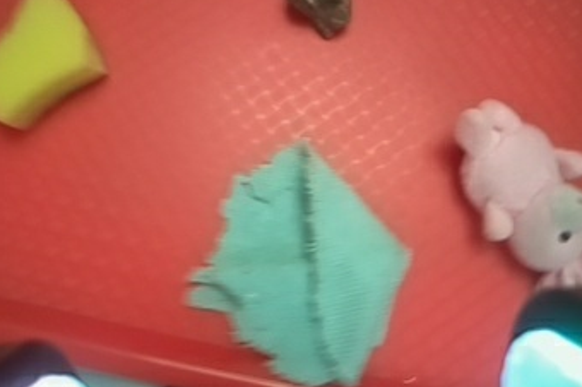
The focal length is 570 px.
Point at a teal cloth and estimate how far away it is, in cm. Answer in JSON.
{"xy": [307, 271], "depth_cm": 24.9}
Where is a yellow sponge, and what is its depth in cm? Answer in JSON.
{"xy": [45, 57], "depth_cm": 23.9}
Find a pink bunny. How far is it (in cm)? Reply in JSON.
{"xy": [516, 177], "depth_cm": 25.1}
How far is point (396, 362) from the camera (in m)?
0.262
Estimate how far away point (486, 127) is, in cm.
25.5
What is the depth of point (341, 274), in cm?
24.4
